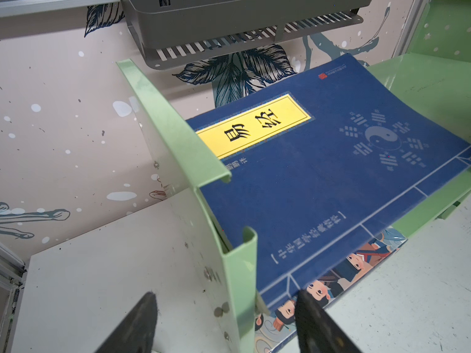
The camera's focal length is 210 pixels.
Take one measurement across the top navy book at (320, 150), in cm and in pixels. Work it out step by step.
Actual span: about 13.6 cm
Edge pixels: (274, 83), (377, 233)
Span in pixels = sqrt((377 - 274)^2 + (233 - 83)^2) = 182 px
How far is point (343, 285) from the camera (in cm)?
23.4
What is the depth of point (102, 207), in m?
0.514
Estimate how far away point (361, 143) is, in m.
0.149
